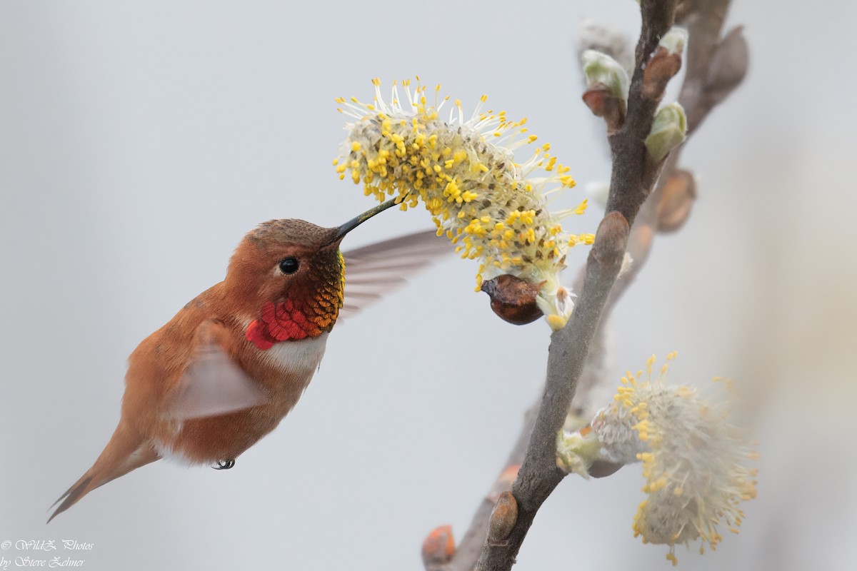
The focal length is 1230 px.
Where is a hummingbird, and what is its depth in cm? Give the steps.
Location: (247, 344)
Endpoints: (51, 519), (394, 200)
Apparent span = √((394 - 51)² + (519 - 200)²) = 468 px
Real span ≈ 7.7 cm
Depth = focal length · real span / apparent span = 1230 · 7.7 / 468 = 20.2 cm
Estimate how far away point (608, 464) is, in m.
0.158
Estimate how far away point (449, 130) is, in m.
0.168
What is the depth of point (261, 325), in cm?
19.9
